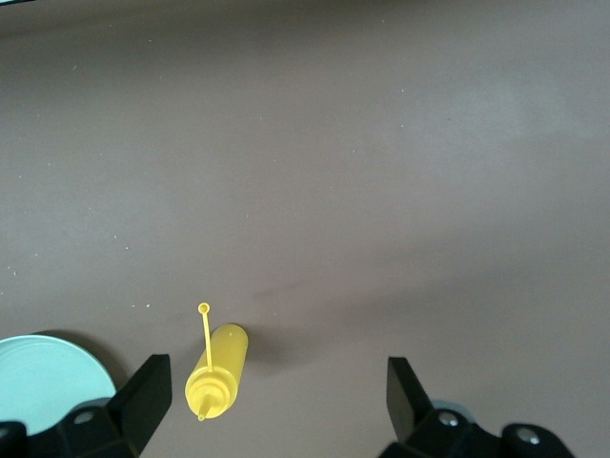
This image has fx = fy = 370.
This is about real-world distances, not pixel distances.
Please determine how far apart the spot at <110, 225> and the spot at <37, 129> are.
14.5 cm
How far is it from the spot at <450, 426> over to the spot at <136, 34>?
52.4 cm
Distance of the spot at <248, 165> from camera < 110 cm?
yes
